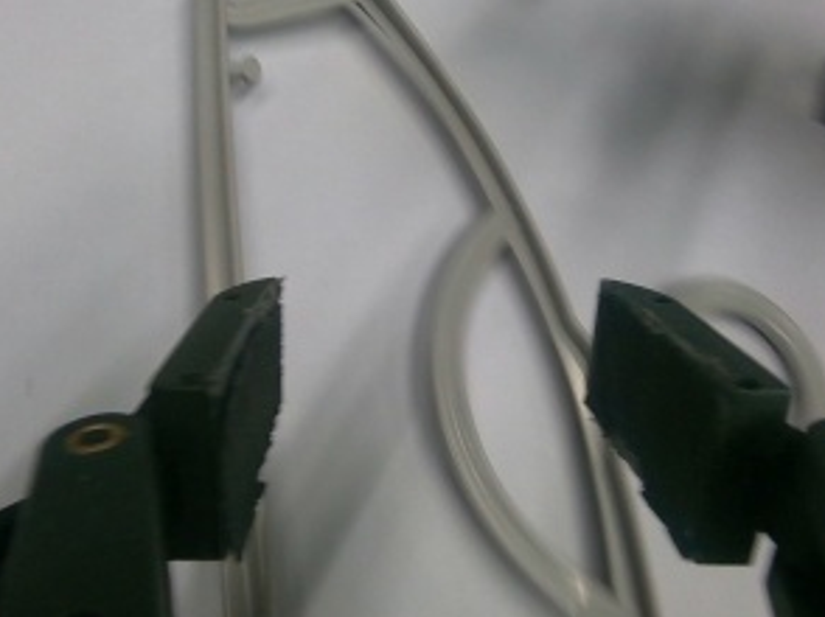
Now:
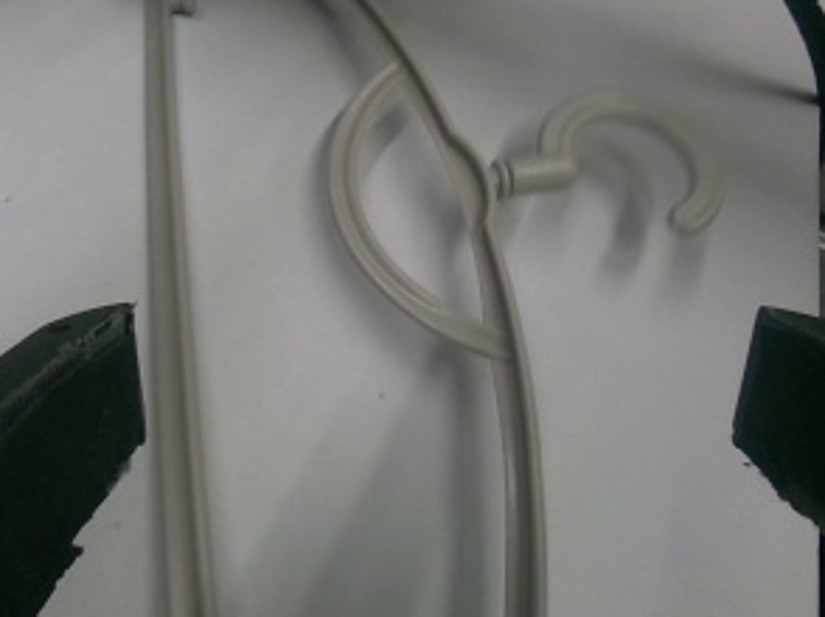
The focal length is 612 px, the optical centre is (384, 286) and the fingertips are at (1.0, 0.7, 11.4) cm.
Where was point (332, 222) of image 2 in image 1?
[433, 426]
